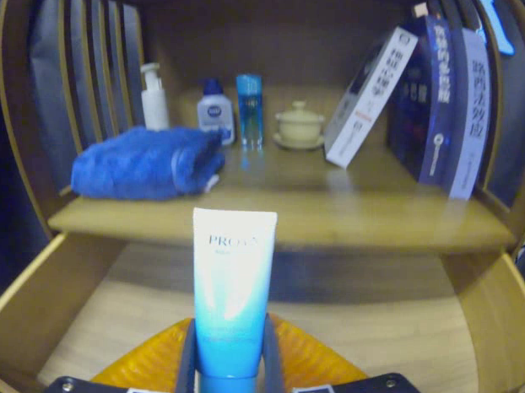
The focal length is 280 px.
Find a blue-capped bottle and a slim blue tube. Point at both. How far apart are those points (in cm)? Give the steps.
Blue-capped bottle: at (248, 81), depth ≈ 37.3 cm
Slim blue tube: at (234, 233), depth ≈ 11.8 cm
Gap in the image plane ≈ 24.4 cm
Depth gap = 37.3 − 11.8 = 25.5 cm
Straight-line distance = √(gap in the image plane² + depth gap²) = √(24.4² + 25.5²) = 35.3 cm
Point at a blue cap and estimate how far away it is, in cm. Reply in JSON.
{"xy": [222, 391], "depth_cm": 11.0}
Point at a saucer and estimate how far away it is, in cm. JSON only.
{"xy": [282, 142], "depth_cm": 42.1}
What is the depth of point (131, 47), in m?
0.40
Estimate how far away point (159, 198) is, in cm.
29.3
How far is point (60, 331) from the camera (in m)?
0.26
